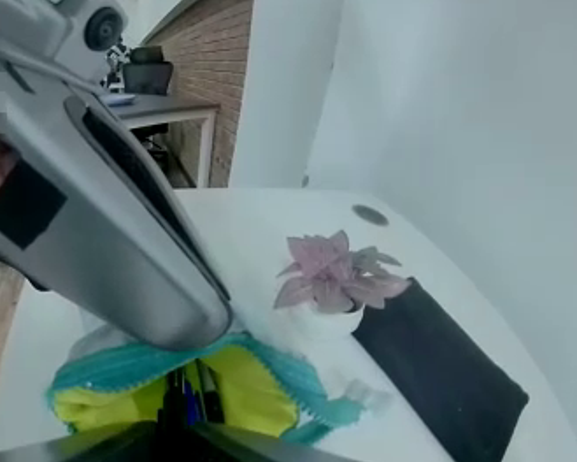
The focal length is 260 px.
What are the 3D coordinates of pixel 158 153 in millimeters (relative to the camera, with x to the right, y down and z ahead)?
(-1301, -880, 2607)

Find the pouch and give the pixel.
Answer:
[128,397]

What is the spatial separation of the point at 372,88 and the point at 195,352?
1.981 feet

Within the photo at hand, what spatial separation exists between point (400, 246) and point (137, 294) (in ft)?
1.394

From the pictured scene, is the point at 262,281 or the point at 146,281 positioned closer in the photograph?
the point at 146,281

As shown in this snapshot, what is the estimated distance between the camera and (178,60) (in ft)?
7.455

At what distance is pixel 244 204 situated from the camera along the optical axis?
1.344 ft

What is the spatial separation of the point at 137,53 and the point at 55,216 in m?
3.210

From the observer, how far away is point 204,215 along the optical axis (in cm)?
35.2

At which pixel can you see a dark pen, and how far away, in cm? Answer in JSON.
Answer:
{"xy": [169, 443], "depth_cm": 6.8}

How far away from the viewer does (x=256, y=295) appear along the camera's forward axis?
0.249 meters

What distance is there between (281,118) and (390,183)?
11.29 inches

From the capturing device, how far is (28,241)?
0.049m

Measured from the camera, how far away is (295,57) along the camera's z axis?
585 mm

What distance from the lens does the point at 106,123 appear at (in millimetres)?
97

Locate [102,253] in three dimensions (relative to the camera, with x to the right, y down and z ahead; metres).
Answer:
(-0.051, 0.004, 0.061)

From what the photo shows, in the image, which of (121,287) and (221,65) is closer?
(121,287)

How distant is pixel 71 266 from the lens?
0.058m

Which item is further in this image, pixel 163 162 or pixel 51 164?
pixel 163 162
